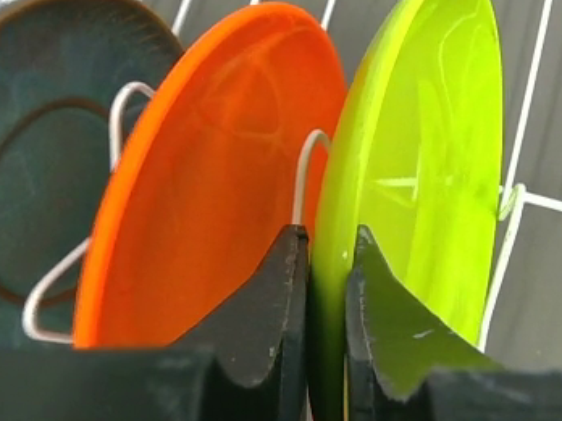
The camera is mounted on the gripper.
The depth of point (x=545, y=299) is 246 millimetres.
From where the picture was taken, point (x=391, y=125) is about 171 millimetres away.
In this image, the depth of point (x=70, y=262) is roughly 192 millimetres.
